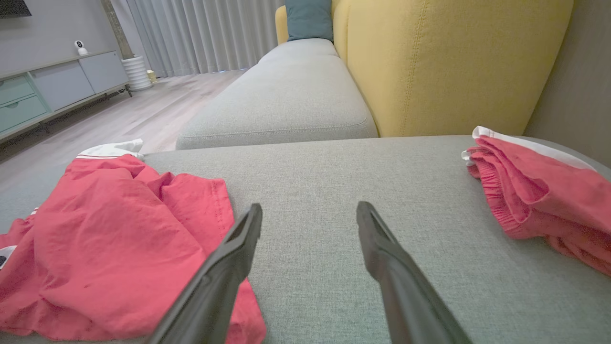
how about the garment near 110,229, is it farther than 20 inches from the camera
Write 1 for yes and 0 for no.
0
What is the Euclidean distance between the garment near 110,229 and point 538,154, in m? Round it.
0.47
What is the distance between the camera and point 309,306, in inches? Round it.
7
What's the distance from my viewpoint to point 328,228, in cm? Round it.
24
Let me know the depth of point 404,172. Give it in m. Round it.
0.31
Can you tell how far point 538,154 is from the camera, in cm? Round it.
26
